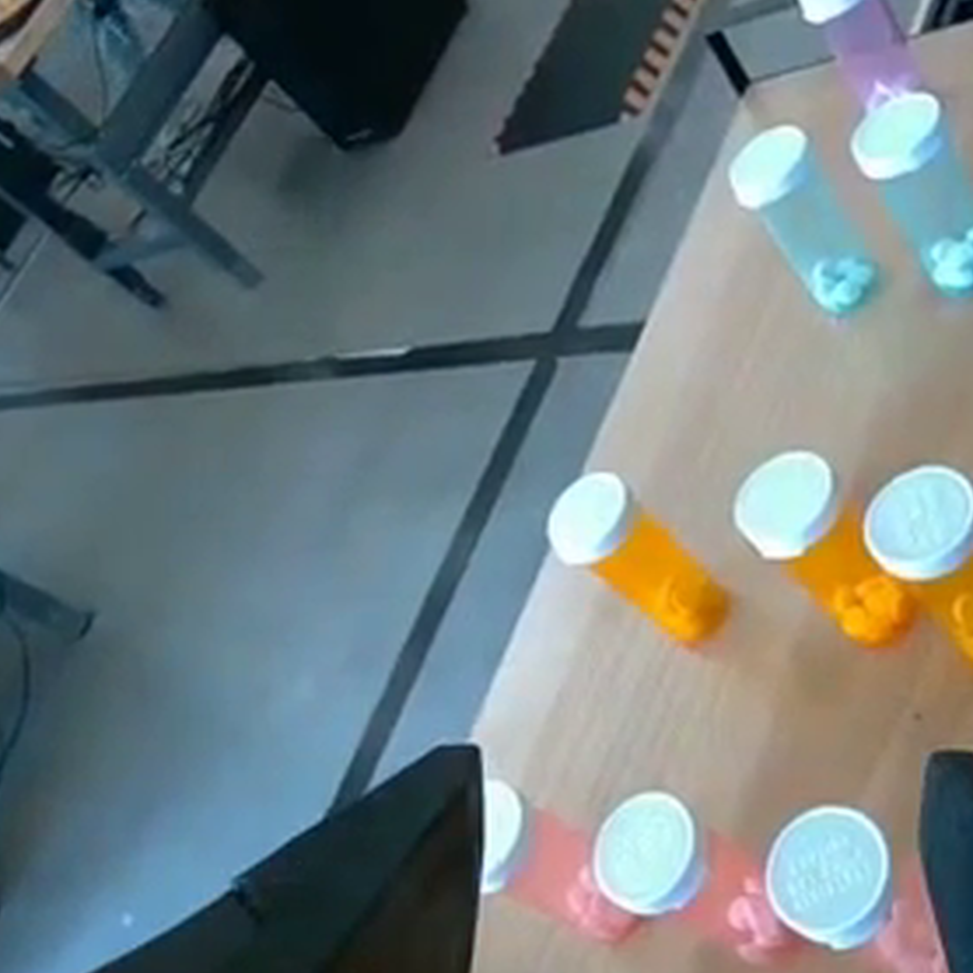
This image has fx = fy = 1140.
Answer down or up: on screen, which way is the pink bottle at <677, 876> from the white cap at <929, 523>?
down
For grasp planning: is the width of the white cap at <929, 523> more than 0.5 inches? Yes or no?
Yes.
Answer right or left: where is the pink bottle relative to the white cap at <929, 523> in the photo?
left
